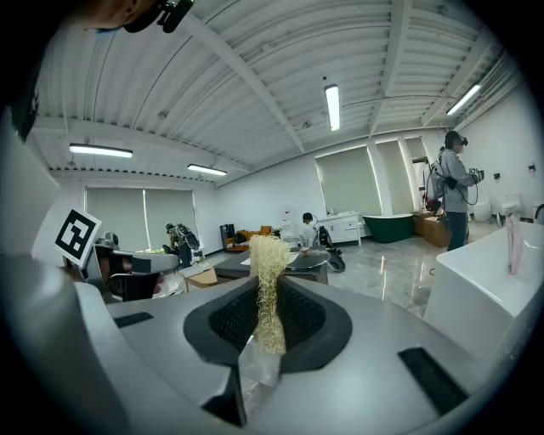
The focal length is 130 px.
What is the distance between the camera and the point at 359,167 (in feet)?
9.911

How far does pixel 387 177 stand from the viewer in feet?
8.791

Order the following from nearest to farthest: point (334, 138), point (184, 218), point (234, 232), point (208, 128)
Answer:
point (208, 128)
point (334, 138)
point (184, 218)
point (234, 232)

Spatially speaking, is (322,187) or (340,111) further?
(322,187)

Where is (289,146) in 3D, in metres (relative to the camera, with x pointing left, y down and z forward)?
(-0.473, -1.889, 3.288)

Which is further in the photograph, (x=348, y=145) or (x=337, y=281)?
(x=348, y=145)

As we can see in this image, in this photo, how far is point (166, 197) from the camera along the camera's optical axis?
3.446 m

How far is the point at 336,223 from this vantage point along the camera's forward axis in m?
2.858

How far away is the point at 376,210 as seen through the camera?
9.560ft

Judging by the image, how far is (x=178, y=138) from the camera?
1953 mm

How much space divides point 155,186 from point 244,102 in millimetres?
3551

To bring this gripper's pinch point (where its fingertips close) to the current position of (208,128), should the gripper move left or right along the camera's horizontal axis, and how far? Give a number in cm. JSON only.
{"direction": "left", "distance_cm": 117.8}

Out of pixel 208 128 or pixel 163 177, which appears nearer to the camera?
pixel 208 128

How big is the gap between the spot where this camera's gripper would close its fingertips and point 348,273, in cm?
211.9

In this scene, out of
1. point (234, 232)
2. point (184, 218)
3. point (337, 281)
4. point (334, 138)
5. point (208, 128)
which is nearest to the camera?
point (337, 281)

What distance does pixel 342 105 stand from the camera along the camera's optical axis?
1833mm

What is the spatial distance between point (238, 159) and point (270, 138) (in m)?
1.221

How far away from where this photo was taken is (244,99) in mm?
1552

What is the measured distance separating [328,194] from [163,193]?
5070 mm

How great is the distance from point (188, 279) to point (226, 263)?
3.410 ft

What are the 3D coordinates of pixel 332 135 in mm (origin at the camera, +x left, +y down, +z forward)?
(-1599, -2100, 2898)

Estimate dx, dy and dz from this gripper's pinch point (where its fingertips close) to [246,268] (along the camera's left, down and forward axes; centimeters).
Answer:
(16.4, 30.1, 68.8)

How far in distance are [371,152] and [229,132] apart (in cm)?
361.3

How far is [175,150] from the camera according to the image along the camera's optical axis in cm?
208.7

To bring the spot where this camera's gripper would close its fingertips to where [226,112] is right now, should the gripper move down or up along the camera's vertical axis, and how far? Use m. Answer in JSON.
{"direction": "up", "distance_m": 1.748}

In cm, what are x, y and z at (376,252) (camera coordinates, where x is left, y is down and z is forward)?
(-202.0, 74.0, 204.7)

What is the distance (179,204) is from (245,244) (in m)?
2.669
